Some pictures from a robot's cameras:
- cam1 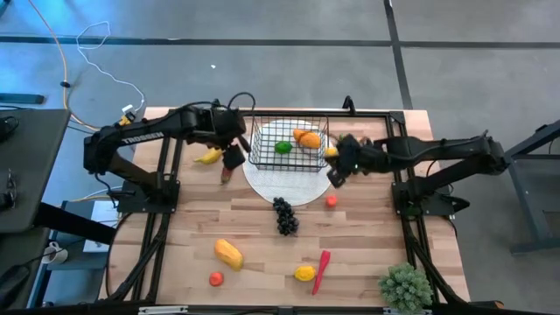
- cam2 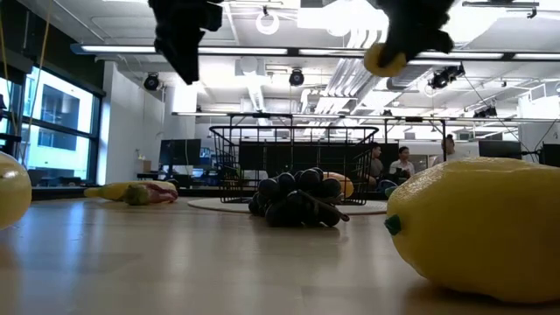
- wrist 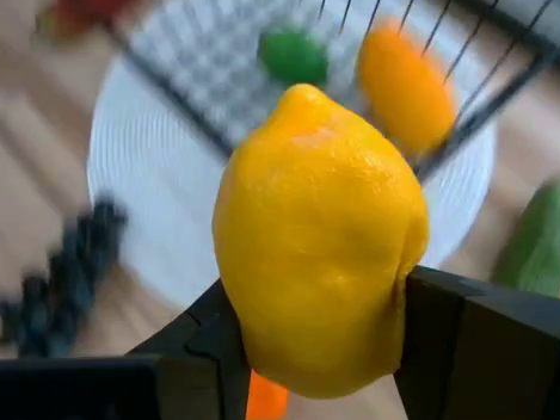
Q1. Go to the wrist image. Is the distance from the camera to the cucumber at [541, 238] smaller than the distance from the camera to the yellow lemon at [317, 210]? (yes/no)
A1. no

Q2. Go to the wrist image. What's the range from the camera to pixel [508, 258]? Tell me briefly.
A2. Roughly 11.7in.

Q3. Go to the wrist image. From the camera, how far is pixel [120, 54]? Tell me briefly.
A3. It's about 15.5in away.

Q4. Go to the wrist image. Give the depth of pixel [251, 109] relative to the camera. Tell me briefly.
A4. I'd say 14.4in.

